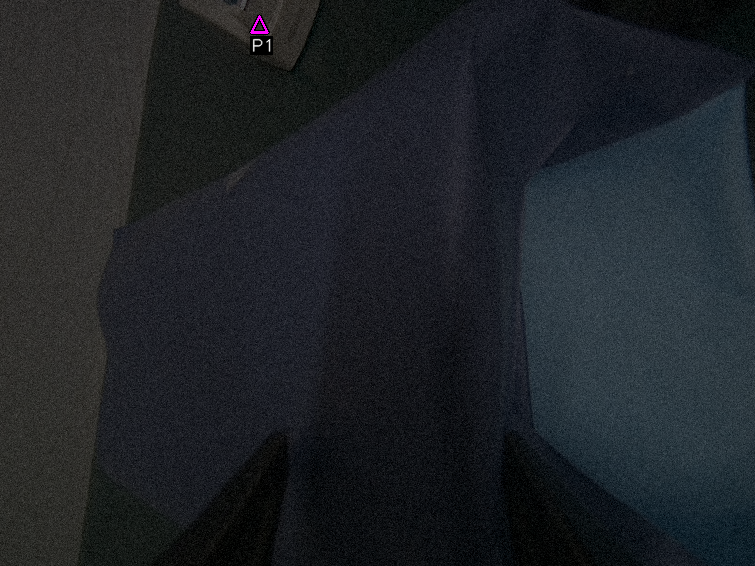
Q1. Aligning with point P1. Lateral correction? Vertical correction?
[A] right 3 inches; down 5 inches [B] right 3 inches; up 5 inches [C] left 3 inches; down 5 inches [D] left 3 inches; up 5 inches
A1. D

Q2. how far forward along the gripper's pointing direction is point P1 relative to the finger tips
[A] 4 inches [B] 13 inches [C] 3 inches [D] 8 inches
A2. D

